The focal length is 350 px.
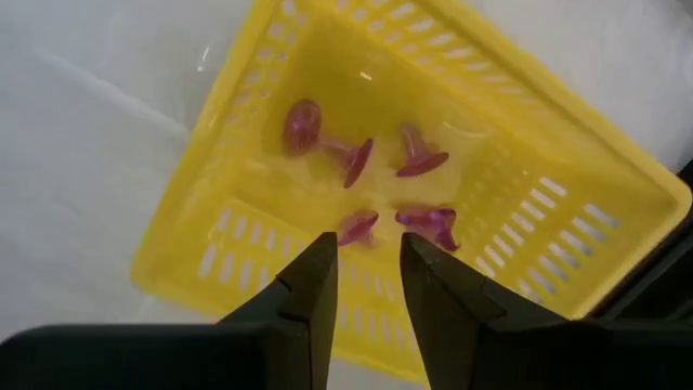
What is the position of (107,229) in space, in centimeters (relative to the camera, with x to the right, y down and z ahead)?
(-10.5, 1.5, 15.6)

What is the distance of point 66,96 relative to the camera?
133mm

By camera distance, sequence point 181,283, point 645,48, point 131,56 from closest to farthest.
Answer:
point 181,283 → point 131,56 → point 645,48

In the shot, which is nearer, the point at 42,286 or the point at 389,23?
the point at 389,23

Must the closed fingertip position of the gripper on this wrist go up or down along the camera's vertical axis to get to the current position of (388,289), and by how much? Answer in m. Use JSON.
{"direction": "down", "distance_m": 0.028}

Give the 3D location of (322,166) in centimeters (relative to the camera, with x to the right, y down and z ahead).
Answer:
(-0.9, -1.2, 15.3)

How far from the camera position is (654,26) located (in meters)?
0.151

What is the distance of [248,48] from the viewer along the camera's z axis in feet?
0.277

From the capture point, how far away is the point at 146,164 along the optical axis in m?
0.147

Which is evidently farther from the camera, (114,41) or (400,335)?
(400,335)

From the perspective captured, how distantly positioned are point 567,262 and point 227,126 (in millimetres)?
140

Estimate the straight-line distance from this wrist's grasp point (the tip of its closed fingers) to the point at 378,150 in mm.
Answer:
58

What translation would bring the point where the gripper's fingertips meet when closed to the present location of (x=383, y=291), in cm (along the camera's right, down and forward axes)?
(0.9, 2.8, 6.1)

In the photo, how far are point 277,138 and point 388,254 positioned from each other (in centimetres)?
7.8

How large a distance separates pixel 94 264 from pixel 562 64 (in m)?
0.230

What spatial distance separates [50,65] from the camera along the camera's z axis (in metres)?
0.128

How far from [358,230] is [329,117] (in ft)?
0.176

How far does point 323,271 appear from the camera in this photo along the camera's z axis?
0.078 metres

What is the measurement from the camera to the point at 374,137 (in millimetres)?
151

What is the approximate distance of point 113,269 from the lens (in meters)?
0.164

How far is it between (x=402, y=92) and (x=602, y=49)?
92 mm

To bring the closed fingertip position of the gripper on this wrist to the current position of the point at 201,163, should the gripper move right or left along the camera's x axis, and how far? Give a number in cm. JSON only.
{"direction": "left", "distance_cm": 4.9}

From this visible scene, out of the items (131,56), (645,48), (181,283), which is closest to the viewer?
(181,283)

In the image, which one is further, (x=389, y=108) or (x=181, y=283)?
(x=389, y=108)

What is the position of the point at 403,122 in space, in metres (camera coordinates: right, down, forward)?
(0.026, -0.030, 0.150)

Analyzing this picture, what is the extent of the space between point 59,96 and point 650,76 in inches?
9.86

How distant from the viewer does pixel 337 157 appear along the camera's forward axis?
0.501 ft
